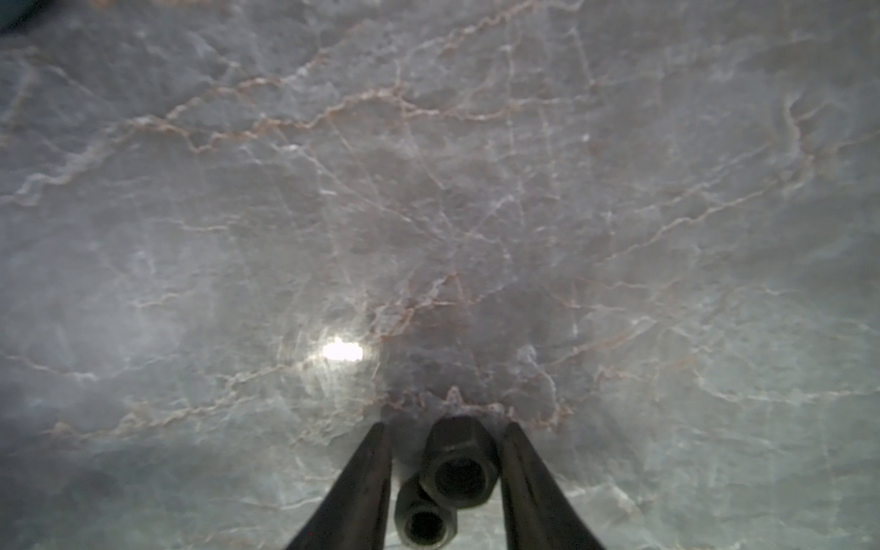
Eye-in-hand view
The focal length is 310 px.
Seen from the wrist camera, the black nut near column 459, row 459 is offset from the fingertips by 5 mm to the right.
